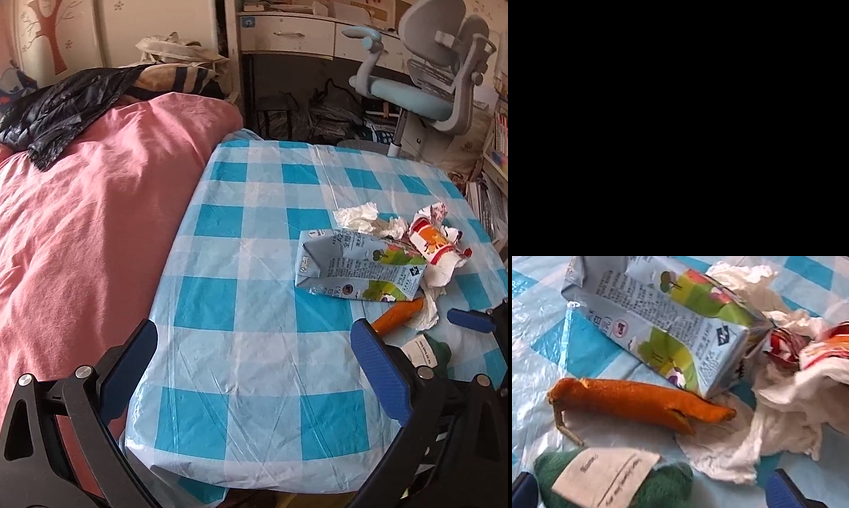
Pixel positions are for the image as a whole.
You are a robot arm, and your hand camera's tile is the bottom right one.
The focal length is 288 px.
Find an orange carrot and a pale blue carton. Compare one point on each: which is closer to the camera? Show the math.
Orange carrot: pixel (637, 404), depth ≈ 13.1 cm
Pale blue carton: pixel (651, 315), depth ≈ 15.2 cm
Compare the depths: 13.1 < 15.2
Closer to the camera: orange carrot
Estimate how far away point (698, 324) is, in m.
0.134
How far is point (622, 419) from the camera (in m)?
0.143
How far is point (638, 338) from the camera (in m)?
0.159
